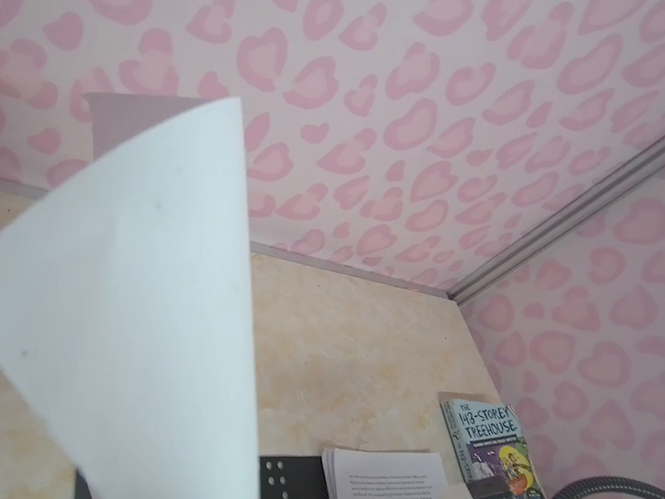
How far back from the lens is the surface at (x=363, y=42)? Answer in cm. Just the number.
50.4
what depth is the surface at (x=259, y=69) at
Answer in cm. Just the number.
48.0
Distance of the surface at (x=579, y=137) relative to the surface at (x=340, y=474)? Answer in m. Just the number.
0.578
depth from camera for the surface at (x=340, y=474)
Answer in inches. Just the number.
19.6
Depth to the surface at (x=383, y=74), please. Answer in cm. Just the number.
54.3
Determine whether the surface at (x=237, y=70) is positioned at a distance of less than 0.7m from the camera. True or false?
True.
